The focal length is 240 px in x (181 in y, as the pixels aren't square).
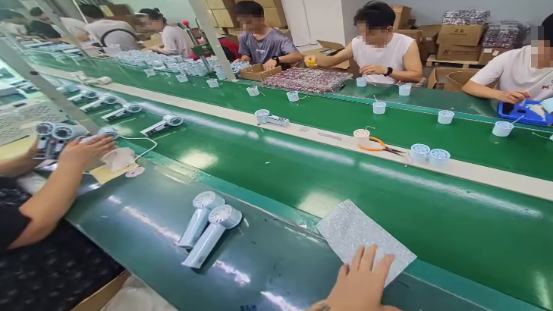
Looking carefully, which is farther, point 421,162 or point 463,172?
point 421,162

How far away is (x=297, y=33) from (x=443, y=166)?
3.96 metres

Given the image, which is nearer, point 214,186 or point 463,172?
point 463,172

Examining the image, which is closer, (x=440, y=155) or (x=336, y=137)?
(x=440, y=155)

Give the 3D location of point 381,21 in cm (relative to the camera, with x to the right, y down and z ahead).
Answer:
(51.1, -90.1, 99.1)

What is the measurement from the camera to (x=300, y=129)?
3.256 ft

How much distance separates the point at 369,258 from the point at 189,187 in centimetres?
65.6

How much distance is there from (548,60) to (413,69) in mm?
597

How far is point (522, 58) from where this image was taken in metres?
0.77

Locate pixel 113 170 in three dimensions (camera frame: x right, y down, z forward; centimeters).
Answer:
(-54.8, 4.9, 106.8)

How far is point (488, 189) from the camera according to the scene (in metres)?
0.57

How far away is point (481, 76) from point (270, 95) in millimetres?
1111

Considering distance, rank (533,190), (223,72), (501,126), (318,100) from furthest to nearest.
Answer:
(223,72)
(318,100)
(501,126)
(533,190)

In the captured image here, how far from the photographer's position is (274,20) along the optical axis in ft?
11.49

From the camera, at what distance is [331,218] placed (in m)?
0.65

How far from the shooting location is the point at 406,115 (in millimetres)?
928

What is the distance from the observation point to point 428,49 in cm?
289.7

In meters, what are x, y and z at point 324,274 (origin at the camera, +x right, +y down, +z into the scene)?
(0.104, 0.308, 0.563)

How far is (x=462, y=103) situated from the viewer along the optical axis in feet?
3.14

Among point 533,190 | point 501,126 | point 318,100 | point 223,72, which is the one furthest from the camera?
point 223,72

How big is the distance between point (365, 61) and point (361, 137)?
860 millimetres

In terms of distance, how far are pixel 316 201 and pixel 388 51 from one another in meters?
1.15

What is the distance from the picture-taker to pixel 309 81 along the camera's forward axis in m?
1.31
